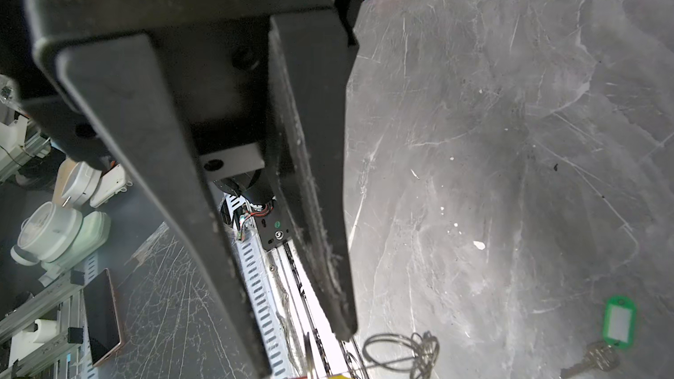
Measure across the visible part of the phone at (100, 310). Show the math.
Real span ≈ 16.6 cm
Edge pixels: (94, 277), (109, 357)
Apparent span = √((109 - 94)² + (357 - 277)²) = 81 px
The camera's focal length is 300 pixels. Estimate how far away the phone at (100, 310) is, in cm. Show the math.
Depth = focal length · real span / apparent span = 300 · 16.6 / 81 = 61.5 cm
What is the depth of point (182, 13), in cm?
7.0
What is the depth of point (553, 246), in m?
0.336
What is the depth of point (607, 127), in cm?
35.1
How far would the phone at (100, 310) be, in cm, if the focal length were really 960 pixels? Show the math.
Depth = focal length · real span / apparent span = 960 · 16.6 / 81 = 196.7 cm
